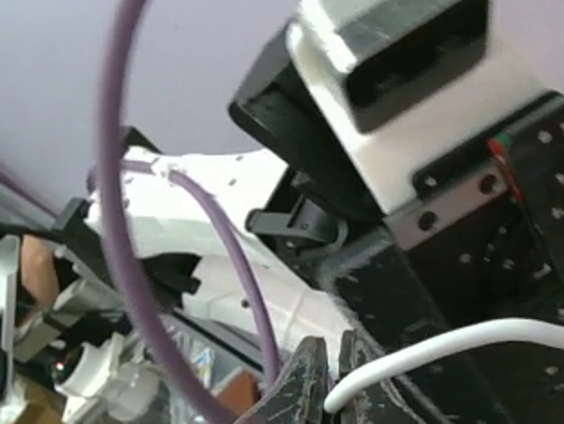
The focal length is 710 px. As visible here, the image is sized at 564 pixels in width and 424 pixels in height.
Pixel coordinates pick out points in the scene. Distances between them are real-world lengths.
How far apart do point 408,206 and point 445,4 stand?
5.9 cm

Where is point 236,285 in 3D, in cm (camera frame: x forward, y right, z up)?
(52.1, -3.2, -5.4)

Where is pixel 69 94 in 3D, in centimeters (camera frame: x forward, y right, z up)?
(73.3, -20.9, 11.5)

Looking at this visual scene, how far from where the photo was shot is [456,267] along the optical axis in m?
0.197

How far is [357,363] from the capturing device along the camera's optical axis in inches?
4.78

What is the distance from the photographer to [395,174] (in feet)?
0.640

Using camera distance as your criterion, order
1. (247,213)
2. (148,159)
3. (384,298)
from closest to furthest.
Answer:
1. (384,298)
2. (247,213)
3. (148,159)

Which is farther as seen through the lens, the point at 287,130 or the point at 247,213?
the point at 247,213

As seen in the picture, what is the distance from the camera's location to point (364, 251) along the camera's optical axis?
17.9 centimetres

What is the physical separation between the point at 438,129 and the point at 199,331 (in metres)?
0.712

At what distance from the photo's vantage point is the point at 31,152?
29.88 inches

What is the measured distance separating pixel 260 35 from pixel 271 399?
2.128ft

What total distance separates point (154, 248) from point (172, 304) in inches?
3.30

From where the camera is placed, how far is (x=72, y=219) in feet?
1.591

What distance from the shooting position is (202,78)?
2.424ft

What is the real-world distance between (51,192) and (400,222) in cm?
65.2

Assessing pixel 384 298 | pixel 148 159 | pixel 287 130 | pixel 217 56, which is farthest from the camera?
pixel 217 56

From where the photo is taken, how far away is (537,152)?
18.2 centimetres

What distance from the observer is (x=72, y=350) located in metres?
1.349

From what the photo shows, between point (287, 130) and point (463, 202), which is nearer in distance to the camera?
point (463, 202)

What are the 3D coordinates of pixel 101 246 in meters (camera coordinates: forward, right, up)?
(0.494, -0.121, -0.024)

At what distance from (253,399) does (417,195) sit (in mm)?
857

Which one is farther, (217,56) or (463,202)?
(217,56)
